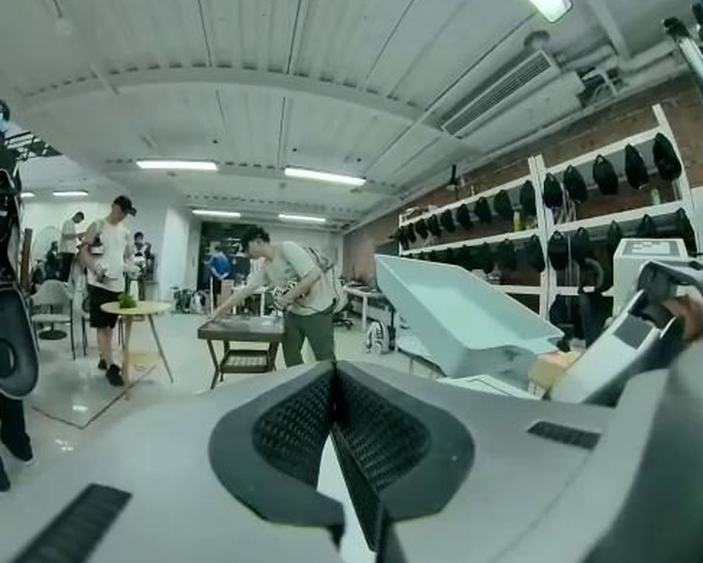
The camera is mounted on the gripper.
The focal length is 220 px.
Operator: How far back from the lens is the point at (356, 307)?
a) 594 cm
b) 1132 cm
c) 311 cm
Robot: a
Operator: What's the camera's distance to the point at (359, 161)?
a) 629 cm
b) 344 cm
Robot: b
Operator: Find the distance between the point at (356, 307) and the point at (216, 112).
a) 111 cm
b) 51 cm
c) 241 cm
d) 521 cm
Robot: d
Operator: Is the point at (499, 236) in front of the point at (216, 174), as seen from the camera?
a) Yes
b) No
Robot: a
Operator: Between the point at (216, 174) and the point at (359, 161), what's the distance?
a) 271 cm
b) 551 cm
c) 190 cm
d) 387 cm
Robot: a
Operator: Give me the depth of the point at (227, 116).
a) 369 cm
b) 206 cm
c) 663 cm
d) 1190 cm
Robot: b
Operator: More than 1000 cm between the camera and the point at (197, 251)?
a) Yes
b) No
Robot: b
